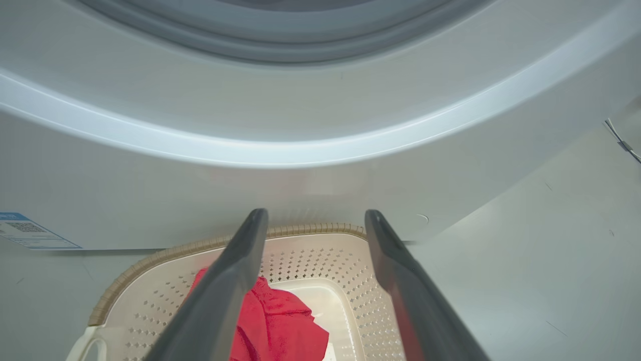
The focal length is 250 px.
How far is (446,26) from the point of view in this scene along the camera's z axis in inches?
5.45

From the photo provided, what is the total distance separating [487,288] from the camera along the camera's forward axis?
388 millimetres

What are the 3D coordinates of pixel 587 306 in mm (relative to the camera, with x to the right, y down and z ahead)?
(477, 233, 407)

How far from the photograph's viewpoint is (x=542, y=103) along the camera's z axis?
0.171 meters

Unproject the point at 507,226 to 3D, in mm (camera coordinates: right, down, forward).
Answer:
(368, 101, 472)

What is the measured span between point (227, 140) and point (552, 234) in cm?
64.5

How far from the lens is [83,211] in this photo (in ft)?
0.747

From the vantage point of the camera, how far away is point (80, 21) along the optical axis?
11.7 cm

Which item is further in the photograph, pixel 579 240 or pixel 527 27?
pixel 579 240

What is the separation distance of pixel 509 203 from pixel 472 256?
0.184m

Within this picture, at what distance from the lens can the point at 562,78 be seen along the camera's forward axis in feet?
0.505

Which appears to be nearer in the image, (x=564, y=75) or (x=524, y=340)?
(x=564, y=75)

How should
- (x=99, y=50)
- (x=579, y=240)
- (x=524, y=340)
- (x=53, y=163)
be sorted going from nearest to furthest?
(x=99, y=50)
(x=53, y=163)
(x=524, y=340)
(x=579, y=240)

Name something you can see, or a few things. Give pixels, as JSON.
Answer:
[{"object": "basket", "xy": [310, 253]}]

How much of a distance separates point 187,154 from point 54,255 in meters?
0.291

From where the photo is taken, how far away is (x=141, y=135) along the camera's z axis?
0.166 metres

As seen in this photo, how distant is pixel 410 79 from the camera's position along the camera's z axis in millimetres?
165

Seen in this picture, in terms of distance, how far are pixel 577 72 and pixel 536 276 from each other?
0.423m
